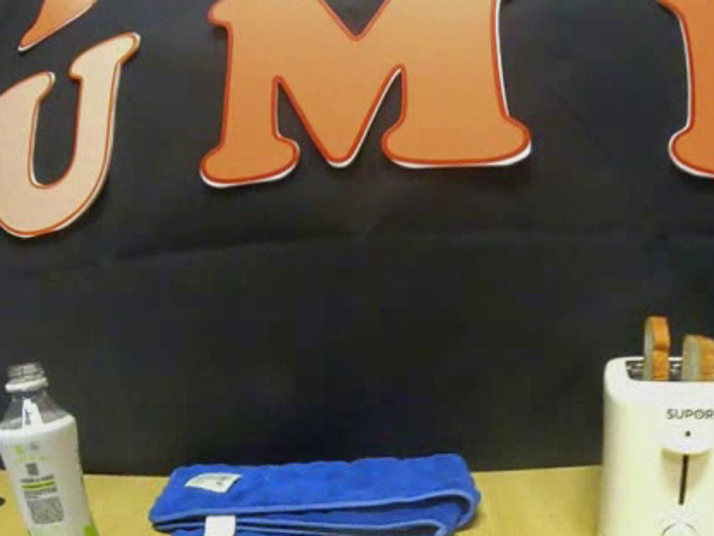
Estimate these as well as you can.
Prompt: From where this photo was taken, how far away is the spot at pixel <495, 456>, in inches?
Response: Somewhere near 23.6 inches.

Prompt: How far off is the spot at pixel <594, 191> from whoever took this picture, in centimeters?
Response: It's roughly 56.5 centimeters from the lens.

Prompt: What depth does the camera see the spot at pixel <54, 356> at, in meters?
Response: Around 0.687 meters.

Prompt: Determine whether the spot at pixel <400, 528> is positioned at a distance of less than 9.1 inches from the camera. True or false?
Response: False.

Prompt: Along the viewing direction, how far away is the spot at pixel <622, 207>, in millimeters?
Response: About 559 millimeters from the camera.

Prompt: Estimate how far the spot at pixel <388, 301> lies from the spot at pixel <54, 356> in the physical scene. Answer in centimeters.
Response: Around 47.5 centimeters.

